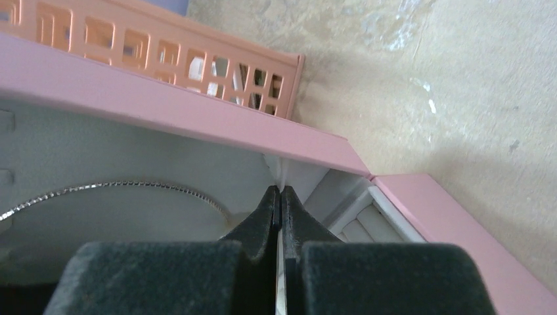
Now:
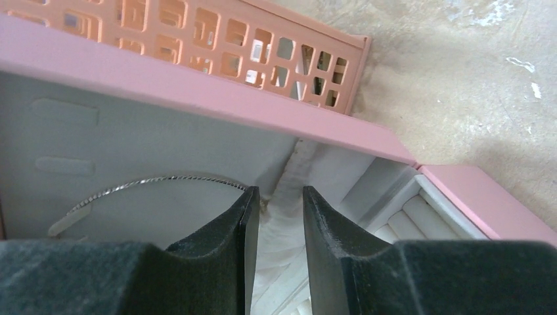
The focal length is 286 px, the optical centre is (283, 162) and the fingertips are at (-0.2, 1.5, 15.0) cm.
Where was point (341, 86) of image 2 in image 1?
[278, 100]
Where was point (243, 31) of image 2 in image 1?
[175, 51]
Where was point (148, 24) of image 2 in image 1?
[73, 44]
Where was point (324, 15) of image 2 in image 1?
[263, 35]
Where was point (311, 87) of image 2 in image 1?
[248, 102]
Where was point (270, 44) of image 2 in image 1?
[204, 62]
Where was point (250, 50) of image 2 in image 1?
[186, 68]
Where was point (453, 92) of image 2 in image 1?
[372, 107]
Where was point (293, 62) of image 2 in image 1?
[228, 79]
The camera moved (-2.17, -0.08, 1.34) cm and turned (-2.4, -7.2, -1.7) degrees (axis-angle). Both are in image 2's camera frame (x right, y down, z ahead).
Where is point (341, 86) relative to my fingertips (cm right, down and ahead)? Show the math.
In image 1: (278, 100)
Lens distortion: small
With the camera's turn undone = (278, 100) rotated by (2.4, 7.2, 1.7) degrees = (316, 87)
Disparity in x = 316 - 341 = -25 px
Pixels from centre = 316 - 283 = 33 px
Depth = (focal length · move right - pixels from centre · move ahead) / disparity = (286 · (-2.17) - 33 · 1.34) / (-25) = (-620.62 - 44.22) / (-25) = -664.84 / (-25) = 26.6 cm
Right of the camera = (x - centre x) · depth / focal length = (341 - 283) · 26.6 / 286 = 5.4 cm
Down from the camera = (y - centre y) · depth / focal length = (86 - 162) · 26.6 / 286 = -7.1 cm
From the fingertips = (right, down, depth) - fingertips = (5.4, -7.1, 26.6) - (-0.2, 1.5, 15.0) = (5.6, -8.6, 11.6) cm
Between the fingers? no
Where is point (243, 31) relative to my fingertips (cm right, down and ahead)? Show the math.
In image 1: (175, 51)
Lens distortion: small
With the camera's turn undone = (175, 51) rotated by (2.4, 7.2, 1.7) degrees = (216, 39)
Disparity in x = 216 - 243 = -27 px
Pixels from centre = 216 - 283 = -67 px
Depth = (focal length · move right - pixels from centre · move ahead) / disparity = (286 · (-2.17) - (-67) · 1.34) / (-27) = (-620.62 - (-89.78)) / (-27) = -530.84 / (-27) = 19.7 cm
Right of the camera = (x - centre x) · depth / focal length = (243 - 283) · 19.7 / 286 = -2.8 cm
Down from the camera = (y - centre y) · depth / focal length = (31 - 162) · 19.7 / 286 = -9.0 cm
From the fingertips = (right, down, depth) - fingertips = (-2.8, -9.0, 19.7) - (-0.2, 1.5, 15.0) = (-2.6, -10.5, 4.7) cm
Between the fingers? no
